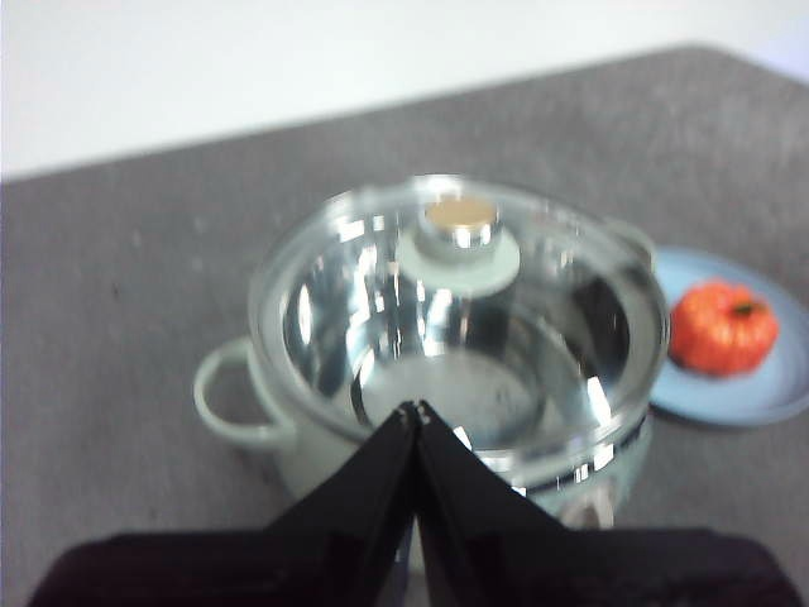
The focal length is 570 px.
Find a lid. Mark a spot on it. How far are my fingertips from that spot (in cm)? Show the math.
Where the fingertips would meet: pixel (413, 420), depth ≈ 13.3 cm
Lid: pixel (526, 342), depth ≈ 43.5 cm
Ahead = object depth - fingertip depth = 43.5 - 13.3 = 30.2 cm
Right of the fingertips ≈ 8.5 cm
Down from the fingertips ≈ 0.2 cm
Total distance = √(ahead² + right² + down²) = √(30.2² + 8.5² + 0.2²) = 31.4 cm
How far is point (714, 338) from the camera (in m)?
0.437
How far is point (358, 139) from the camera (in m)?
0.762
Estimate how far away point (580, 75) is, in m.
0.927
